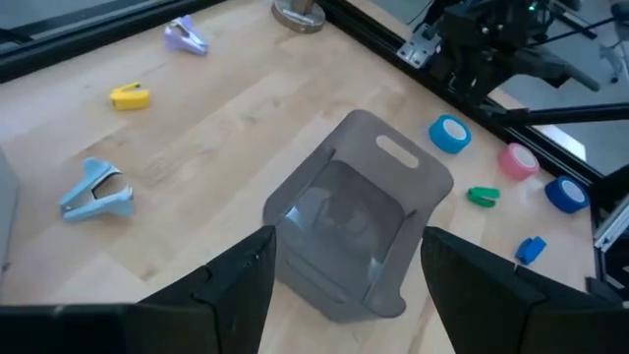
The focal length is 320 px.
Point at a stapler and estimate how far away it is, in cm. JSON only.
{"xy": [116, 203], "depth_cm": 27.3}
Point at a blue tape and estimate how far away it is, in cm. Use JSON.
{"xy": [450, 142], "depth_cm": 49.6}
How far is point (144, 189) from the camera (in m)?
0.310
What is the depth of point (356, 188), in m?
0.401
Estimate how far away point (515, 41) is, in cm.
38.5
